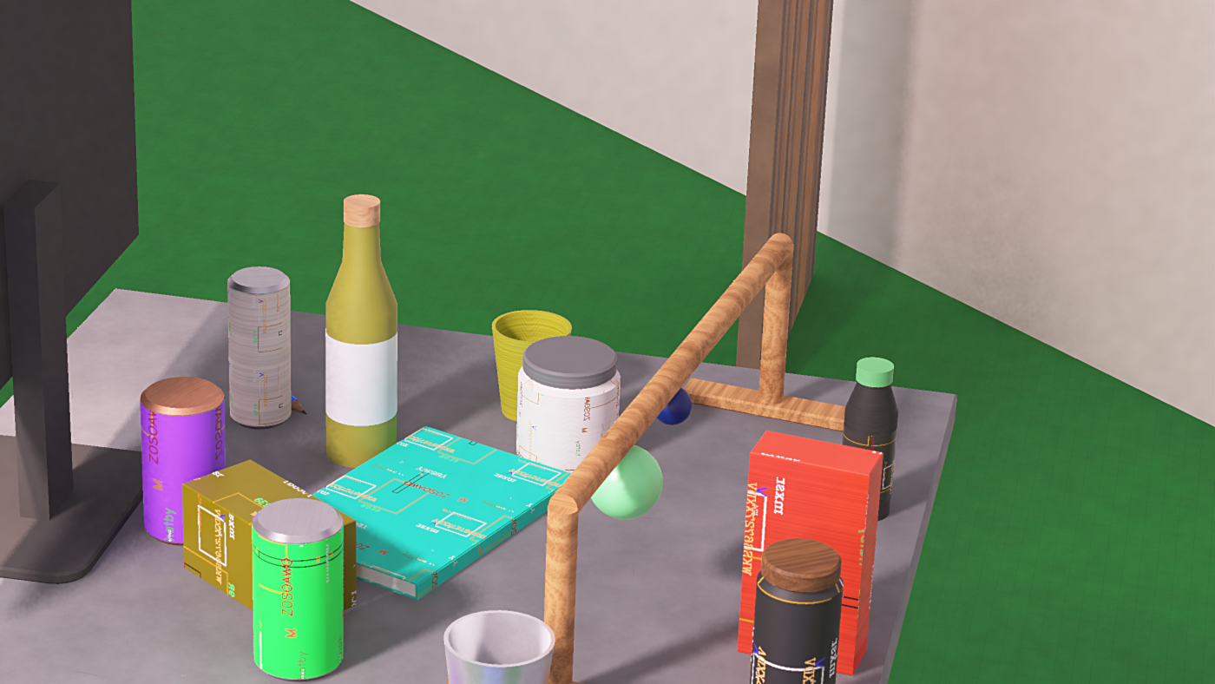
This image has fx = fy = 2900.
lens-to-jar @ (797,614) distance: 2.02 m
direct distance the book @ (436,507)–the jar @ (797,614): 0.44 m
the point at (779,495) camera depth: 2.13 m
